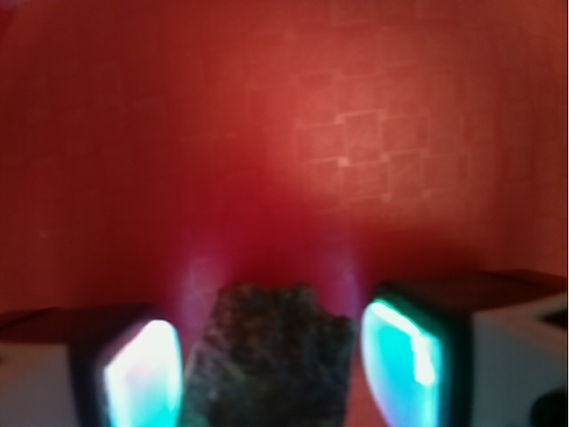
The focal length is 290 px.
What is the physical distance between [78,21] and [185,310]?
7.5cm

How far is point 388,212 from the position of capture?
0.233 feet

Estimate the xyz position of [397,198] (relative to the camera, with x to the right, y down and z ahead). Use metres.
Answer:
(0.031, -0.005, 0.070)

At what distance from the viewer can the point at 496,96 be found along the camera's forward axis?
66 millimetres

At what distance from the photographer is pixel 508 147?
0.068 metres

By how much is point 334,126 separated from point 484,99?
0.122 feet

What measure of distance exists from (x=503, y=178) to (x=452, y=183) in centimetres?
1.4

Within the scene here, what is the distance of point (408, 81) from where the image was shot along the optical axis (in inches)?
2.61

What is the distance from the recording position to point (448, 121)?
0.068 m

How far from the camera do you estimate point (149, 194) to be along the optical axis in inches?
2.78

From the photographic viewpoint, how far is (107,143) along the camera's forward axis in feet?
0.226

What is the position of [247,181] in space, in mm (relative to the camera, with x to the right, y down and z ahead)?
(-5, -9, 70)

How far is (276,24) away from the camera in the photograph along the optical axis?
6.5cm

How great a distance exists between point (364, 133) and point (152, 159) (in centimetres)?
5.1

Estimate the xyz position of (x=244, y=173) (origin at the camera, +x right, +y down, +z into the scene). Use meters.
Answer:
(-0.006, -0.010, 0.070)

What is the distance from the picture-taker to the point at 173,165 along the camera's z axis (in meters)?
0.070

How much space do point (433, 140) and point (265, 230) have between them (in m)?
0.046
